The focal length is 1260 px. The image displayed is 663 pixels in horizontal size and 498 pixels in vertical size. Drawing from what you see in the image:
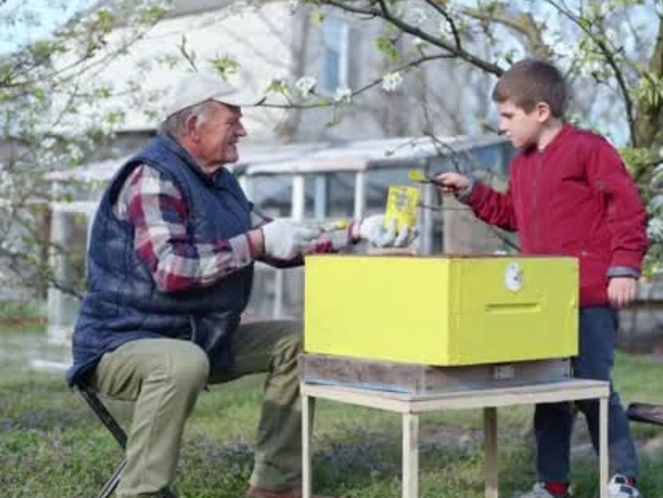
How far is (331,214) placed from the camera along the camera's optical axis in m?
13.9

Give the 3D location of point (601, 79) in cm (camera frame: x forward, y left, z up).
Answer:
(629, -135, 85)

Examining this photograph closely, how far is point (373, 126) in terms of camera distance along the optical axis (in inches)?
901

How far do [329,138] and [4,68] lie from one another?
51.1ft

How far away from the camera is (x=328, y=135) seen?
72.7 ft

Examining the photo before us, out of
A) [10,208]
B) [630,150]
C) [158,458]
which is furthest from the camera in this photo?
[10,208]

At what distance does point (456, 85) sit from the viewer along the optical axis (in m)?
20.5

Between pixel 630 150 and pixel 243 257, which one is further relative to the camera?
pixel 630 150

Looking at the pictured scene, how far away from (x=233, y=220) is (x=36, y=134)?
472 cm

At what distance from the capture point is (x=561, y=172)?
4818mm

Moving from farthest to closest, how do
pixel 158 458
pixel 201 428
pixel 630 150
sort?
pixel 201 428
pixel 630 150
pixel 158 458

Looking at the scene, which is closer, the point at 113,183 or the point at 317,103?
the point at 113,183

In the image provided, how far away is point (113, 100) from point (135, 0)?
225cm

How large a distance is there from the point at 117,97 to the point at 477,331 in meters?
6.78

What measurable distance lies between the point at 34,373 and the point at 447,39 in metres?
5.44

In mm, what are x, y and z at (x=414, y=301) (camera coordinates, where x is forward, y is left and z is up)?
(3894, -258, -161)

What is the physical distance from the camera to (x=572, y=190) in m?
4.82

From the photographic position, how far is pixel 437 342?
3850 millimetres

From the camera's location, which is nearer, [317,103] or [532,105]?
[532,105]

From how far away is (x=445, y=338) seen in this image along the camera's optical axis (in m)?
3.82

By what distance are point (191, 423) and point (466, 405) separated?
3.64 metres

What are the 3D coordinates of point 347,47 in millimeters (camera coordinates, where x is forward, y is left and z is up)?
(21806, -277, 3472)

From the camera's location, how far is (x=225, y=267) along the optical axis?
14.3 feet
